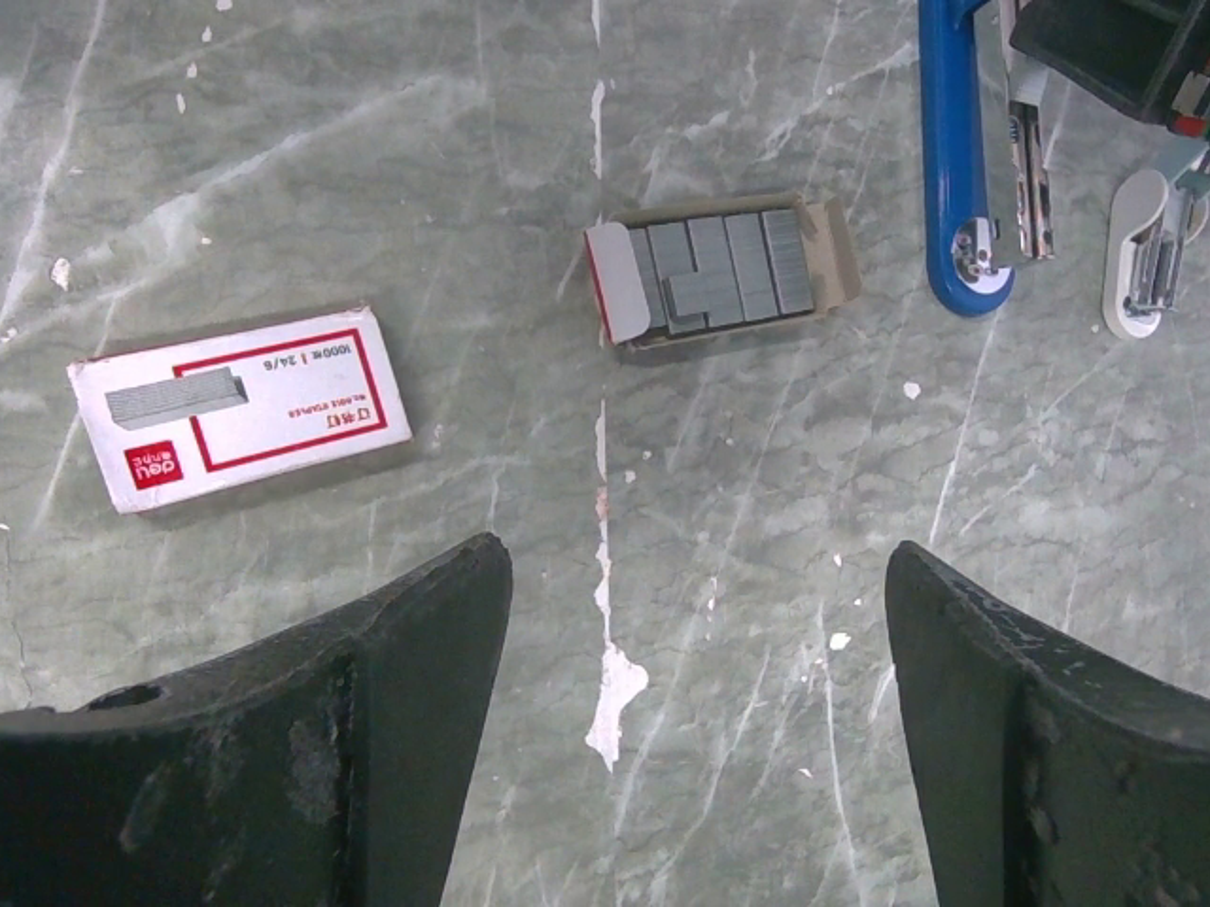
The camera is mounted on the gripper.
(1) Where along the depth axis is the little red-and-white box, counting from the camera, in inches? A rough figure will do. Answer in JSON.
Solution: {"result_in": 8}
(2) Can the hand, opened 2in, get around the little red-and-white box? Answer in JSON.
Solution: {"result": true}
